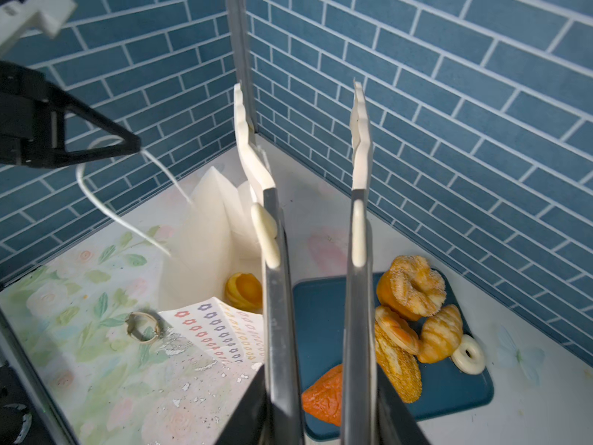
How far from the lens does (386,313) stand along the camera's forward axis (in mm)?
461

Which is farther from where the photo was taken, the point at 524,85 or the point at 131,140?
the point at 524,85

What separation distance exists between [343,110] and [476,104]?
0.945ft

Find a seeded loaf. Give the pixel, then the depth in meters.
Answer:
(397, 370), 0.425 meters

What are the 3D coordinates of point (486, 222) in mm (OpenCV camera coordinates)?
(406, 0, 503)

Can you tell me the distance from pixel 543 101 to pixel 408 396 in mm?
494

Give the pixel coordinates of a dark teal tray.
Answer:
[318,320]

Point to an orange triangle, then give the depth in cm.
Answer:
(322, 397), 41.7 cm

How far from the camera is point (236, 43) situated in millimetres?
710

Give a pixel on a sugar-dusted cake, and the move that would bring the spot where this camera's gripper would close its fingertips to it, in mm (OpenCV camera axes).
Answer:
(412,284), offset (244, 72, 424)

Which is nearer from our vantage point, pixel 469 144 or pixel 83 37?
pixel 469 144

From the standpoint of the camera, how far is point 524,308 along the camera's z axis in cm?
54.5

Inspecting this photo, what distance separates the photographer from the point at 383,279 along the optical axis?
53.5 cm

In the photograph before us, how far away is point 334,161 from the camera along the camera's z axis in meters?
0.739

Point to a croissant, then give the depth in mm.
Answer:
(440,333), 460 mm

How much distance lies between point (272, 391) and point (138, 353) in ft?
1.784

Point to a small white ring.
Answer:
(477, 362)

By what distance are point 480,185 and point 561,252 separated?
0.185m

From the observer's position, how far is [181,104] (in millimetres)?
696

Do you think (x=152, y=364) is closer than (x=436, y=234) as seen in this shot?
Yes

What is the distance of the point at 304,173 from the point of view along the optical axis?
0.788 meters

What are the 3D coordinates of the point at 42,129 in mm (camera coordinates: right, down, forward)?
(-186, -64, 204)

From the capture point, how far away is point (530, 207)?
43.0 cm
